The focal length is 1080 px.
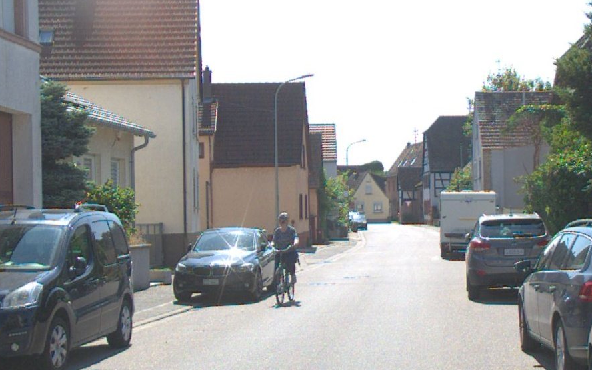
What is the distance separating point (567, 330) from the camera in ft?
34.0

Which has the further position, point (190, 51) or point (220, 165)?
point (220, 165)

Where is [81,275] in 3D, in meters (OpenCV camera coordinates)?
(-2.49, 1.00, 12.53)

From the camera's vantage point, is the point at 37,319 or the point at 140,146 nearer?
the point at 37,319

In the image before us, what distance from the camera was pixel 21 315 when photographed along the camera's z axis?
36.5 ft

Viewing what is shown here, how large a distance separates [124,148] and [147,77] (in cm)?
658

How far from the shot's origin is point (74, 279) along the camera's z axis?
40.3ft

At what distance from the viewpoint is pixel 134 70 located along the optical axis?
39.4m

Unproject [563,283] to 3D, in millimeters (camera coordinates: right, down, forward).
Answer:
(2441, 861, 9771)

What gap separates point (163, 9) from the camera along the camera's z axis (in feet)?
138

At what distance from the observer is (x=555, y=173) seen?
27.1 m

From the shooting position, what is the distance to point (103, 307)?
43.2 feet

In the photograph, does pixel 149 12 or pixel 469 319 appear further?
pixel 149 12

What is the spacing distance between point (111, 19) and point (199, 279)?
2116cm

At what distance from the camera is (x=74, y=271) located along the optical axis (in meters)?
12.3

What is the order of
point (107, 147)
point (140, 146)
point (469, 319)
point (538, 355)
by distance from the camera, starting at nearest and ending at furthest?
point (538, 355)
point (469, 319)
point (107, 147)
point (140, 146)

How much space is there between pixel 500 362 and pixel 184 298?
489 inches

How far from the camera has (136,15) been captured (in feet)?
137

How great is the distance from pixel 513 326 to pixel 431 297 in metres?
6.15

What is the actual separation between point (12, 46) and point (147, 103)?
69.2ft

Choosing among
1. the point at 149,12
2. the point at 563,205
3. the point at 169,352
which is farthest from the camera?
the point at 149,12

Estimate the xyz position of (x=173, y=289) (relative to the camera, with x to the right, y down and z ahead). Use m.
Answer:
(-3.04, 2.46, 26.81)

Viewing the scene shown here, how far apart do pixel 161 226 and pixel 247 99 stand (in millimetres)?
23264
